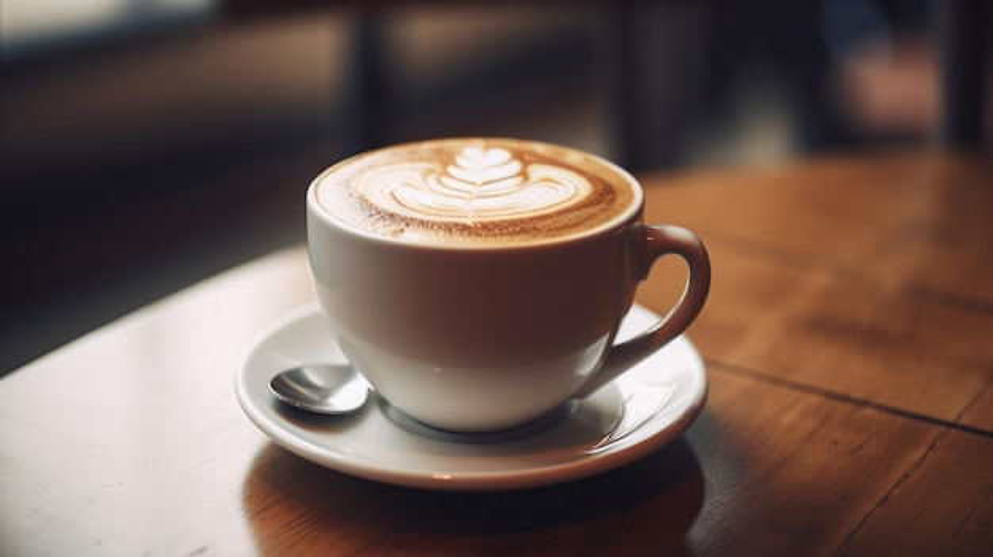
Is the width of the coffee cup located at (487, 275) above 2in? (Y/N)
Y.

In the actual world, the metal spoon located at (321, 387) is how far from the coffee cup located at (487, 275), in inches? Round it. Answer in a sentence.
The distance of the metal spoon located at (321, 387) from the coffee cup located at (487, 275) is about 3in.

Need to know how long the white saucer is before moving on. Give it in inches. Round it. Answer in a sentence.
The estimated length of the white saucer is 5in.

